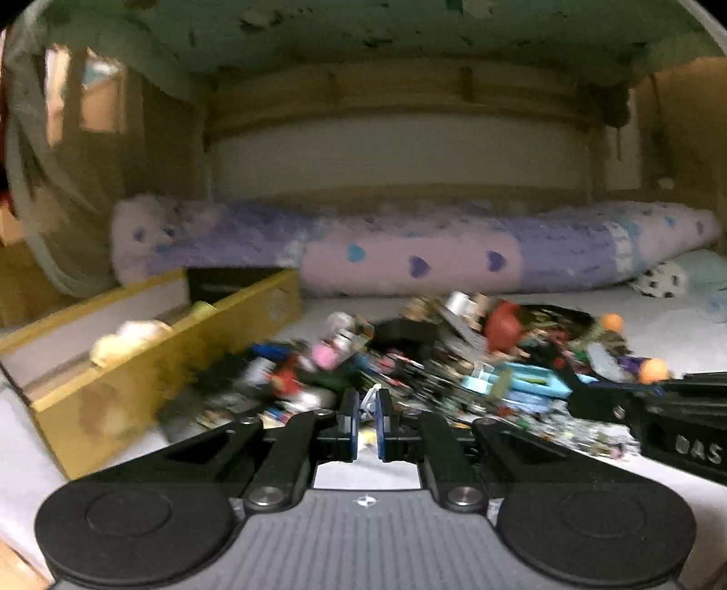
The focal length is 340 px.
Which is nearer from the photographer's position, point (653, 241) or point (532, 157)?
point (653, 241)

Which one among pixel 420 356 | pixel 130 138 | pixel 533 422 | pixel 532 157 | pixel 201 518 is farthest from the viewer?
pixel 532 157

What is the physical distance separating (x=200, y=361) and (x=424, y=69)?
153.9 cm

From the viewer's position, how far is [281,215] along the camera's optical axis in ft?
4.038

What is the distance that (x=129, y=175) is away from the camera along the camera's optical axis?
88.3 cm

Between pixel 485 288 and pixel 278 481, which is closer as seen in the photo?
pixel 278 481

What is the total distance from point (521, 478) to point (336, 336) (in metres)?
0.395

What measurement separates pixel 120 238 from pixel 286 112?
3.056ft

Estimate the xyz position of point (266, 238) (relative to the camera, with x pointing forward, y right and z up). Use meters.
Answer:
(0.789, -0.247, 0.192)

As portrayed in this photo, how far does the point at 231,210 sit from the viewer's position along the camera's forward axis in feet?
3.938

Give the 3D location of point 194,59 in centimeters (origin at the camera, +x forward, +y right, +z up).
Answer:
(90.3, -67.9, 100.8)

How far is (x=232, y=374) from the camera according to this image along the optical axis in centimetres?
36.2

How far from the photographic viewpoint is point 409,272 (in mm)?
688

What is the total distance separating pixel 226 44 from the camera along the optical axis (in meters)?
0.851

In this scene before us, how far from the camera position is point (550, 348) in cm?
33.0

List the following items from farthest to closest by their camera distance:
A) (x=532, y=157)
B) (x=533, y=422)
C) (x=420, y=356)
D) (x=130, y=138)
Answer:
(x=532, y=157), (x=130, y=138), (x=420, y=356), (x=533, y=422)

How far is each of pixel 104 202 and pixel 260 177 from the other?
0.829 meters

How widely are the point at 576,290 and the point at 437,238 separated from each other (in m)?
0.358

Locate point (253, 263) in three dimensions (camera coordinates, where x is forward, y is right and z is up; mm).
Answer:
(752, -265, 122)

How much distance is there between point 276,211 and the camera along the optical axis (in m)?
1.268

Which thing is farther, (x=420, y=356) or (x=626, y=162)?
(x=626, y=162)

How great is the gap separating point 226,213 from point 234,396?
1.068 m

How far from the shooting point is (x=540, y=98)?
48.59 inches
